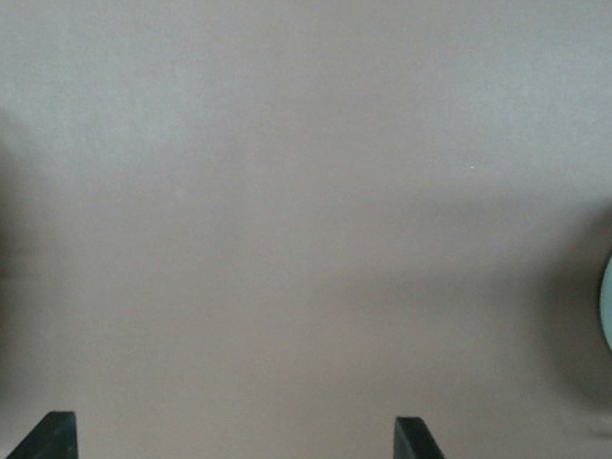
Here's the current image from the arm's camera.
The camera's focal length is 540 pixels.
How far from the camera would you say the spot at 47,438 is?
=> 129 mm
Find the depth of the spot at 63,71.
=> 556 mm
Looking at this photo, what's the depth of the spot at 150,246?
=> 587 mm
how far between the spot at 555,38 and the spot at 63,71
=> 516 mm
